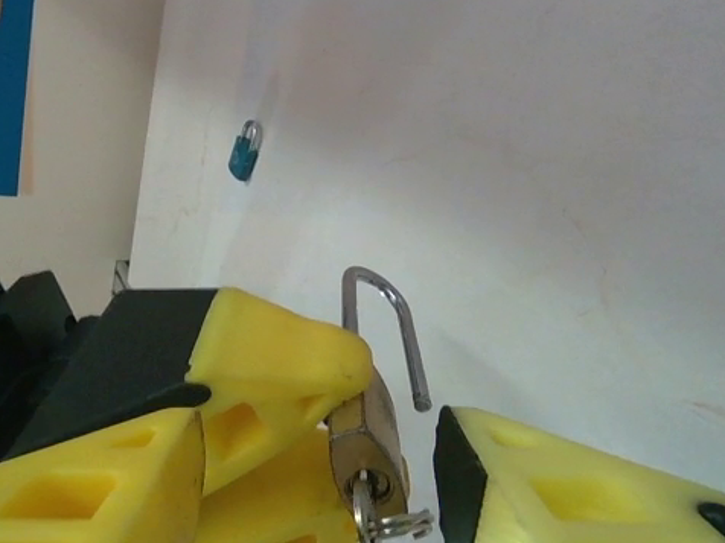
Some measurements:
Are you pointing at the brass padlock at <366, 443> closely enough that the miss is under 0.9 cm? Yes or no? no
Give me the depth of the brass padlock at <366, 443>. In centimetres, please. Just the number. 11.5
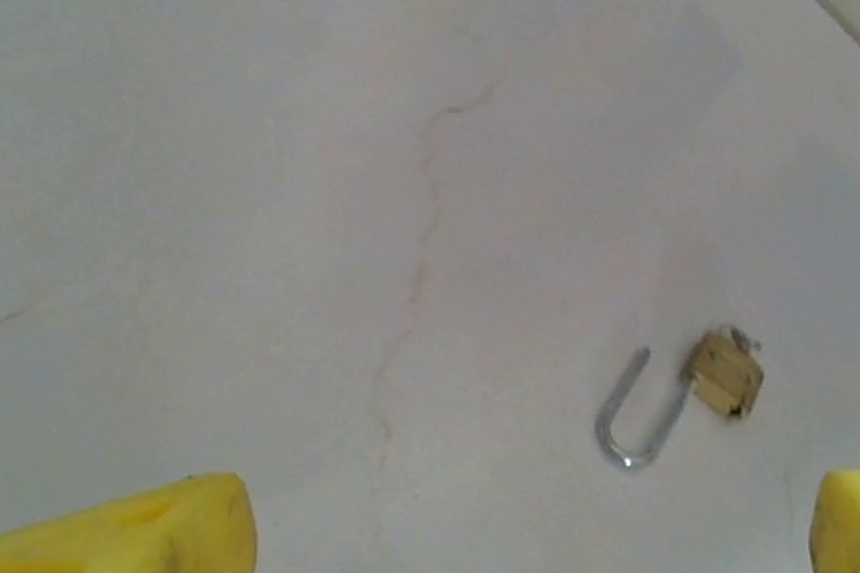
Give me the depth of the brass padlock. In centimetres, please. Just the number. 29.9
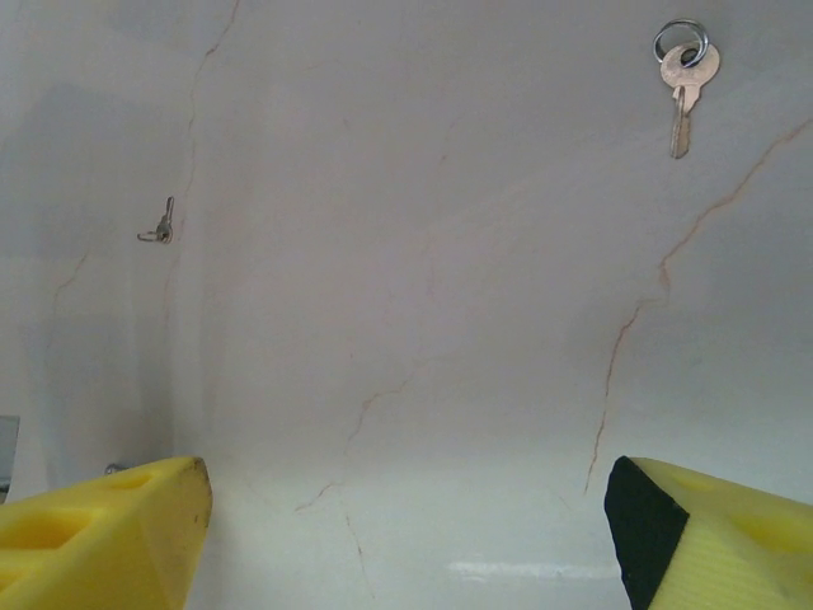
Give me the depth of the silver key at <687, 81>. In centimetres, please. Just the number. 15.4
